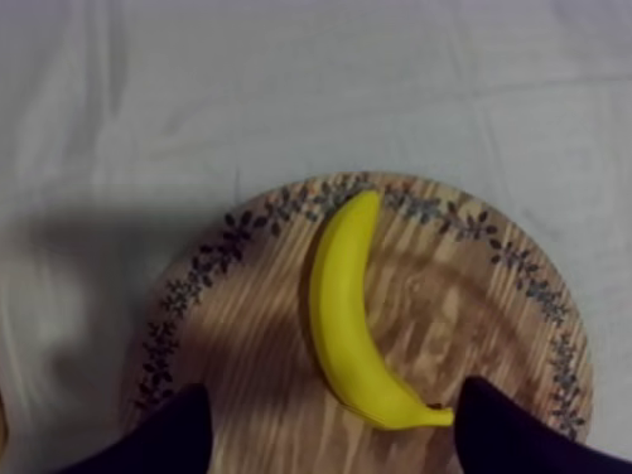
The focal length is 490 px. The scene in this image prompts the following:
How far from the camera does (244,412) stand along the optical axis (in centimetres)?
31.7

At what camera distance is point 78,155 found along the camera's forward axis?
33.1cm

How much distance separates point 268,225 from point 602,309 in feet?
0.892

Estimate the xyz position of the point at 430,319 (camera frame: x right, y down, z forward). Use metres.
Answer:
(0.080, 0.058, 0.333)

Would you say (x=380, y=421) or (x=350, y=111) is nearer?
(x=380, y=421)

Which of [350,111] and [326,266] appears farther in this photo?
[350,111]

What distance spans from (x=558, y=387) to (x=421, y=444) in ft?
0.373

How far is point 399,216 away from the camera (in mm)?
339

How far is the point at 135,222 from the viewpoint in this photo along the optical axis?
32.9 cm

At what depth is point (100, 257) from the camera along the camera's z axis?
32.4 cm

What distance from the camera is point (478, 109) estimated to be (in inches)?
14.40

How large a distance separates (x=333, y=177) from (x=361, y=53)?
107 mm

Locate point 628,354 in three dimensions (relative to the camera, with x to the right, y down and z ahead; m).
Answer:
(0.262, 0.099, 0.340)

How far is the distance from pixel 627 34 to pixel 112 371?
54.4 cm

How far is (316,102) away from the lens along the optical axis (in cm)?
35.5

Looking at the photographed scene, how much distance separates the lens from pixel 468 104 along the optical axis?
0.366m

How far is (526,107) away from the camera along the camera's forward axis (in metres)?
0.368

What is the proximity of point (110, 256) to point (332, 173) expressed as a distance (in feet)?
0.554

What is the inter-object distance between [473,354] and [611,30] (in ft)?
1.115

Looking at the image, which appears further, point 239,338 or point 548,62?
point 548,62

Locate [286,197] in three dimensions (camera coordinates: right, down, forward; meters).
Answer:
(-0.020, -0.027, 0.336)
